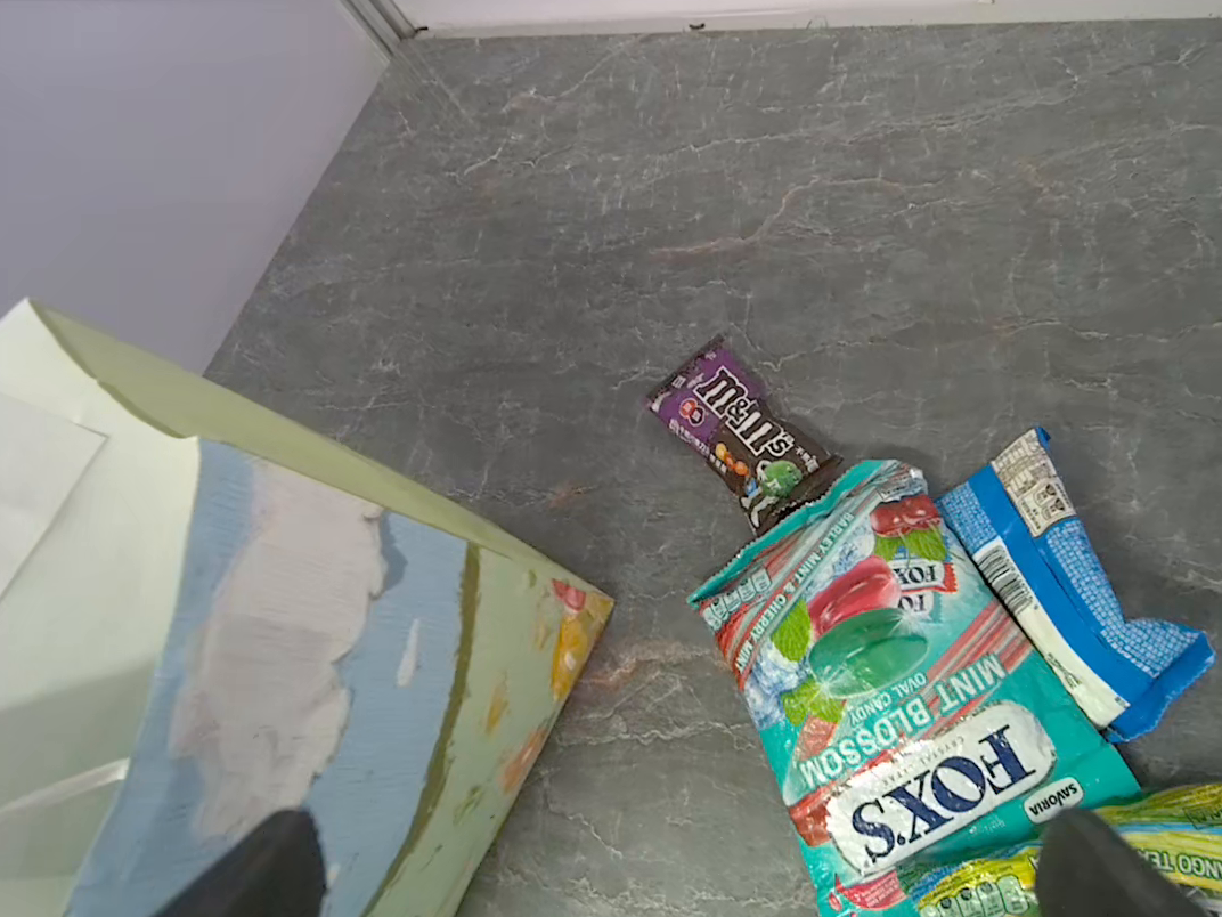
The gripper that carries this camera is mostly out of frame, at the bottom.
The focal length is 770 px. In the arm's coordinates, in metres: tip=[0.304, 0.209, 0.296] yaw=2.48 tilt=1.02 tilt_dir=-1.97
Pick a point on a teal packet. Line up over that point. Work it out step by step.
Teal packet: pixel (885, 696)
Going straight down, the gripper lands at: (920, 874)
Gap right in the image: about -0.005 m
Gap up in the image: about 0.062 m
Image right, in the arm's axes = (cos(yaw), sin(yaw)) = (cos(2.48), sin(2.48)) = (-0.789, 0.614)
Image up, in the arm's axes = (-sin(yaw), cos(yaw)) = (-0.614, -0.789)
Move = gap right * image right + gap up * image up = -0.005 * (-0.789, 0.614) + 0.062 * (-0.614, -0.789) = (-0.034, -0.052) m
New position = tip + move = (0.304, 0.209) + (-0.034, -0.052) = (0.270, 0.157) m
Distance to move = sqrt((-0.034)^2 + (-0.052)^2) = 0.062 m
Lined up already (within 0.02 m)? 0.062 >= 0.02, so no
